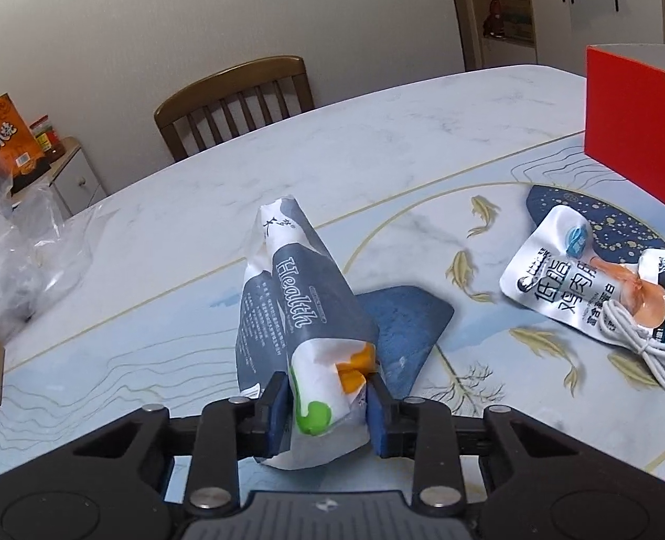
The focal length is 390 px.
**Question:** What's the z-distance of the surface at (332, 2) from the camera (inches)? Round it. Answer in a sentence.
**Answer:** The surface at (332, 2) appears at a camera distance of 39 in.

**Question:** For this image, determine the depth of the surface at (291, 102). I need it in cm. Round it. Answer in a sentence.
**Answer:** From the lens, the surface at (291, 102) is about 111 cm away.

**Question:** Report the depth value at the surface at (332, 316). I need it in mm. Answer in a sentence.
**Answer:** Along the camera's viewing axis, the surface at (332, 316) is 144 mm out.

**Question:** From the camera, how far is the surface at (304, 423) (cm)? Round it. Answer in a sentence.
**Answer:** Along the camera's viewing axis, the surface at (304, 423) is 12 cm out.

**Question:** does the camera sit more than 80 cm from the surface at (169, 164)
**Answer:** Yes.

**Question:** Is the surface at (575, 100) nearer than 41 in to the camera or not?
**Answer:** Yes.

